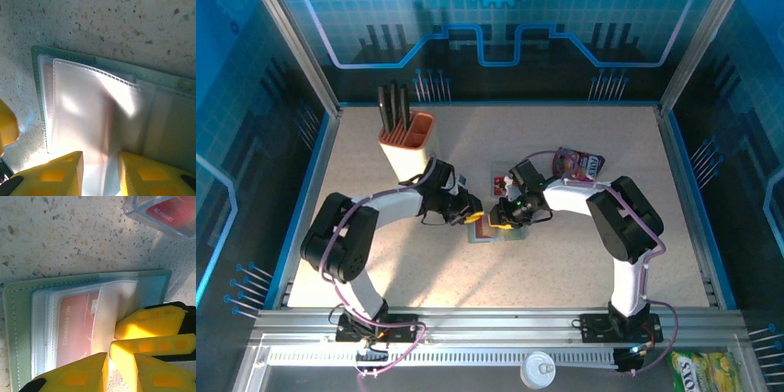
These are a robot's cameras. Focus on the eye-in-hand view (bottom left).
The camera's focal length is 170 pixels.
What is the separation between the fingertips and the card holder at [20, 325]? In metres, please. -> Around 0.06 m, I'd say.
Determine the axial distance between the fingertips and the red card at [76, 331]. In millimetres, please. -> Estimated 21 mm.
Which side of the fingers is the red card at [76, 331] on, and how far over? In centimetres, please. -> It comes to 3 cm left.
